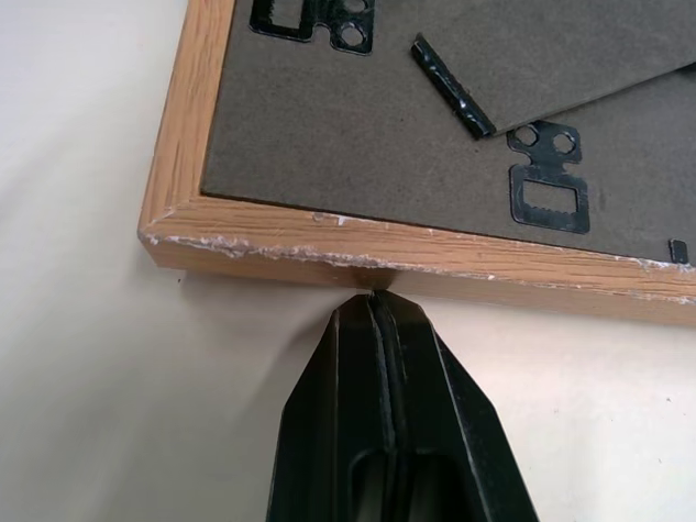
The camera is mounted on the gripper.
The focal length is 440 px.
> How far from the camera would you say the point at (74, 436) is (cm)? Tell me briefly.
The distance from the camera to the point at (74, 436) is 8.7 cm.
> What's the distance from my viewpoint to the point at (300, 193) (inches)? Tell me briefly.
The point at (300, 193) has a depth from the camera of 3.2 in.
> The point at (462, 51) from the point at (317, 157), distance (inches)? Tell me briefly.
distance from the point at (462, 51) to the point at (317, 157) is roughly 1.9 in
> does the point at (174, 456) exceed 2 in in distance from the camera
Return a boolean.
True
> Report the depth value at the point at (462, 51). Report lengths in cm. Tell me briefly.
Relative to the camera, the point at (462, 51) sits at a depth of 10.4 cm.
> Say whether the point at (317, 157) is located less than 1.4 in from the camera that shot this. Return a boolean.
False
